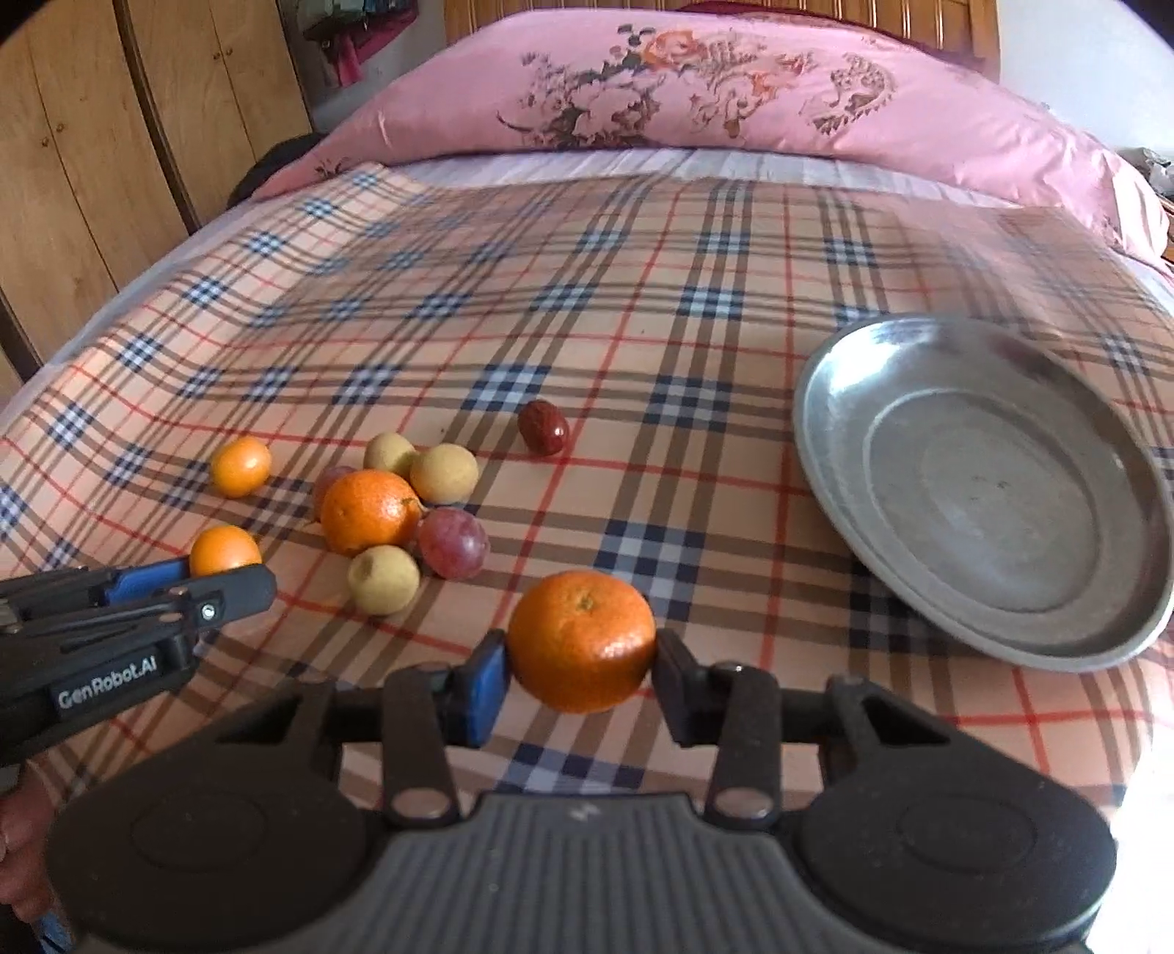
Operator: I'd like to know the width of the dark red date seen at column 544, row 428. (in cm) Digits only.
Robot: 2.1
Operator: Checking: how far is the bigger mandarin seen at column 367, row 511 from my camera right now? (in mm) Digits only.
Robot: 206
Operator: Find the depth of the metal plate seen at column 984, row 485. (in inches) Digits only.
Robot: 8.2
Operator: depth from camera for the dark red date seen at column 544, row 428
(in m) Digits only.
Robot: 0.246
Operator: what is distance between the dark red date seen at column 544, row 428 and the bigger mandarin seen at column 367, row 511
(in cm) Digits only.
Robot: 8.7
